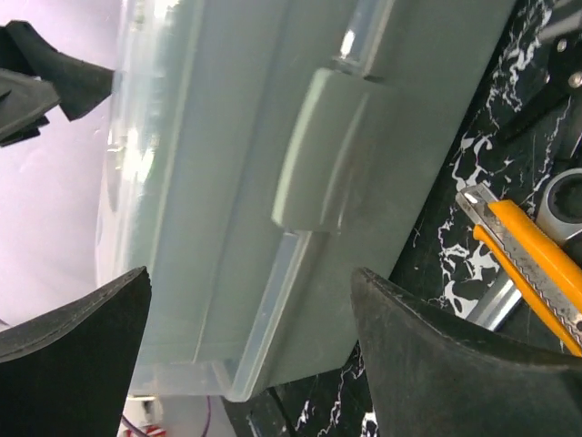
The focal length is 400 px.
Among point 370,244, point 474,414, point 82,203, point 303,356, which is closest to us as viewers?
point 474,414

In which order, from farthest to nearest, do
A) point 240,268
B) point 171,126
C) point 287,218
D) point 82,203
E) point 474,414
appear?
point 82,203 > point 240,268 > point 287,218 > point 171,126 > point 474,414

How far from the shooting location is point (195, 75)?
0.196 meters

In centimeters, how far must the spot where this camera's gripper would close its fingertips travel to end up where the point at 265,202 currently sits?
10.3

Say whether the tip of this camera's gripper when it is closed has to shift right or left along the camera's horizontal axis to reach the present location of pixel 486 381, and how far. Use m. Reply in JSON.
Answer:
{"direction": "right", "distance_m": 0.053}

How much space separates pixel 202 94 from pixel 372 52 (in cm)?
9.4

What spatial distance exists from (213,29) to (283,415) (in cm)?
42.8

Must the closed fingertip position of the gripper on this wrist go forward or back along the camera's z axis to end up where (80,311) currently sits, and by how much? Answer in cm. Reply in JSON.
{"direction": "back", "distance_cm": 5.6}

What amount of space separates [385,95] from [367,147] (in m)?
0.031

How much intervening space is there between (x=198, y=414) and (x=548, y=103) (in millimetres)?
666

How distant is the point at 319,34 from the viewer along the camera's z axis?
211mm

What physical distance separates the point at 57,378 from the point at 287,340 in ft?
0.799

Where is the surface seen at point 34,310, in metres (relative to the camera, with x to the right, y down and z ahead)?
(-0.562, 0.202, 0.807)

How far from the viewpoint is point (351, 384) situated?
0.368 m

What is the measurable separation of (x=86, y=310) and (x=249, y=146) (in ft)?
0.490

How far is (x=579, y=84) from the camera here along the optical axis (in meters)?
0.228

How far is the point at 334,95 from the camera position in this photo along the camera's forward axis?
214mm

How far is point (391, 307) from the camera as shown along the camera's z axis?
0.106m

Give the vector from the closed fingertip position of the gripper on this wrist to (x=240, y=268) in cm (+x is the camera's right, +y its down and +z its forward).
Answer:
(-1.2, 1.4, 11.4)

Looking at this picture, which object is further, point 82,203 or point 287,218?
point 82,203

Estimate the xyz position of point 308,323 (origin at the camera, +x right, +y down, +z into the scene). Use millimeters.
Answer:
(13, 82, 308)

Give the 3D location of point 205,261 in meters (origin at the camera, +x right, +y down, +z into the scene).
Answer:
(-0.055, 0.028, 0.249)

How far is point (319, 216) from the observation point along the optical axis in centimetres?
24.6

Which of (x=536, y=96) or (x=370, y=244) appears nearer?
(x=536, y=96)

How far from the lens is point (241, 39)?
7.74 inches

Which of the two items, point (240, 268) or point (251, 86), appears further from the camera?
point (240, 268)

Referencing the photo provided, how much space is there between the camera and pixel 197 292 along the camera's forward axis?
0.844 feet
